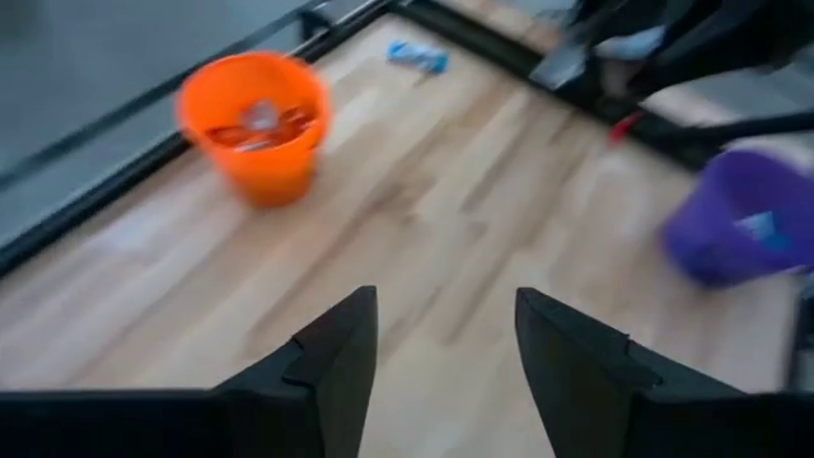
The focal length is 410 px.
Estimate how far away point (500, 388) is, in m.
0.415
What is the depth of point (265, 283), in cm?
44.1
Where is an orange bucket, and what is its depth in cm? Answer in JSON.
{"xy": [247, 78], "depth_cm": 46.5}
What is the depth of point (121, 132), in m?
1.566
